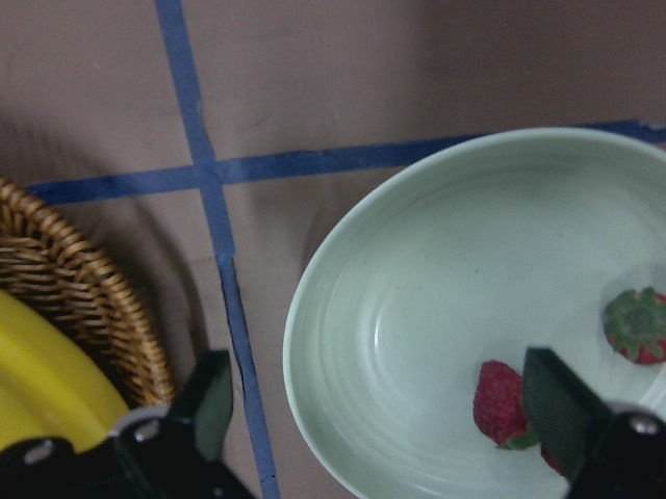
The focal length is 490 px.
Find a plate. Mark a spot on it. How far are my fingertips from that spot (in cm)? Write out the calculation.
Where the fingertips would meet: at (376, 365), depth ~ 15.9 cm
Plate: at (491, 252), depth ~ 20.2 cm
Forward = object depth - fingertip depth = 20.2 - 15.9 = 4.3 cm
Right of the fingertips ~ 5.1 cm
Down from the fingertips ~ -3.7 cm
Total distance = sqrt(forward**2 + right**2 + down**2) = sqrt(4.3**2 + 5.1**2 + (-3.7)**2) = 7.6 cm
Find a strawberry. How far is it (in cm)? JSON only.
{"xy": [635, 317], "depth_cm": 20.6}
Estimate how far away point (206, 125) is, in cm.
19.4
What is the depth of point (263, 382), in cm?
23.6
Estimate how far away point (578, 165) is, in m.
0.18
